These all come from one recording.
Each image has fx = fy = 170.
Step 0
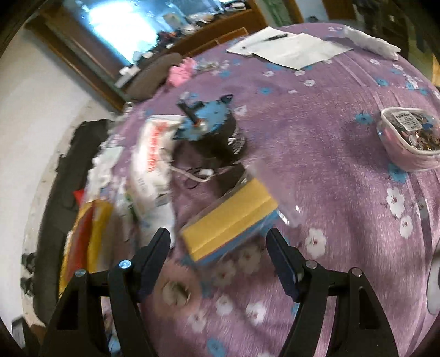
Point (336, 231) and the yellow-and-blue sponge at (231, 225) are 81mm apart.
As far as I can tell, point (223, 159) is 175mm from the camera.
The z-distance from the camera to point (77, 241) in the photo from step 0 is 180mm.
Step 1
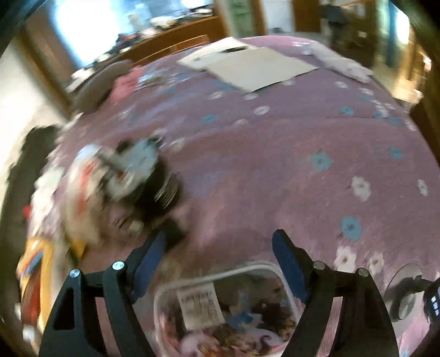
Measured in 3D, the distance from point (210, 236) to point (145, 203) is 65mm.
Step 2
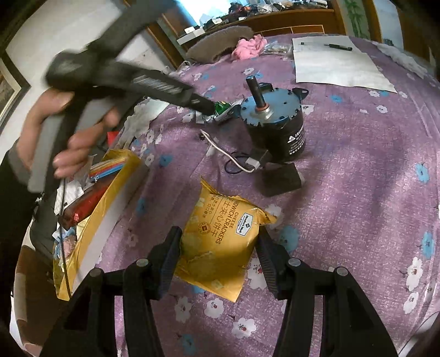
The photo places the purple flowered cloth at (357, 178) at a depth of 111mm.
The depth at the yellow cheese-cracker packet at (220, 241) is 100mm.
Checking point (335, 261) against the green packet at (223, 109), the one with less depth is point (335, 261).
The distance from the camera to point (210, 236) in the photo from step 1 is 149mm.
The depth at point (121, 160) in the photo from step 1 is 137mm.
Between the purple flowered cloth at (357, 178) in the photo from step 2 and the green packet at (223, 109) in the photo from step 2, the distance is 184mm.
